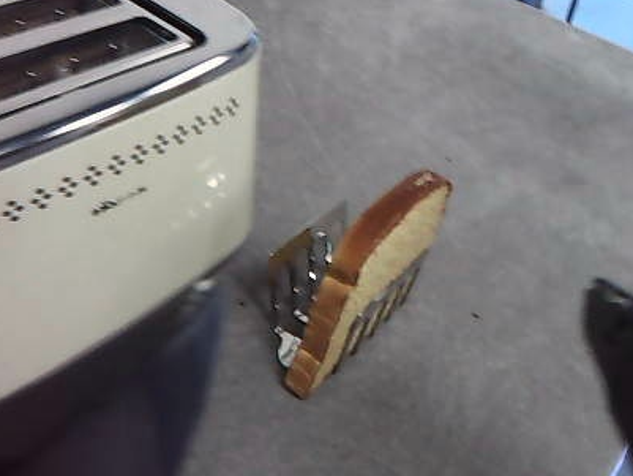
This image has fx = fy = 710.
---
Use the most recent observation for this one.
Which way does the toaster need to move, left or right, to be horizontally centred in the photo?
right
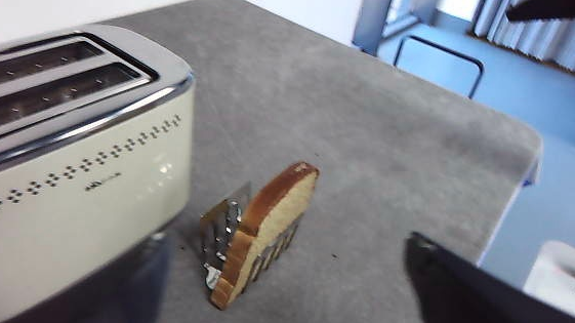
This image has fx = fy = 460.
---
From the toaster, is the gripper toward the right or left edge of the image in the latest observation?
right
